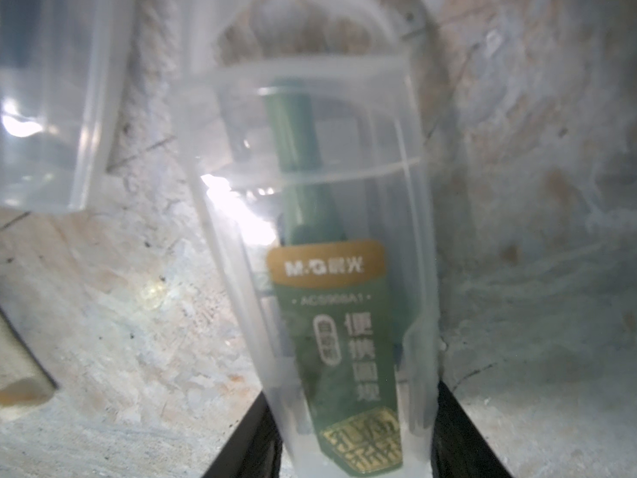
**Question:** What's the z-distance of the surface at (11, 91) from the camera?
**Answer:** 6.9cm.

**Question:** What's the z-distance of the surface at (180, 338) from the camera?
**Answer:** 9.9cm.

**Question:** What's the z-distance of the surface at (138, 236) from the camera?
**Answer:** 8.3cm.

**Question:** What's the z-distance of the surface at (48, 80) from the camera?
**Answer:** 6.7cm.

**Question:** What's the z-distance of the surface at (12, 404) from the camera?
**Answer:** 11.2cm.

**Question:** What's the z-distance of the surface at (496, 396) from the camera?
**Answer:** 9.0cm.

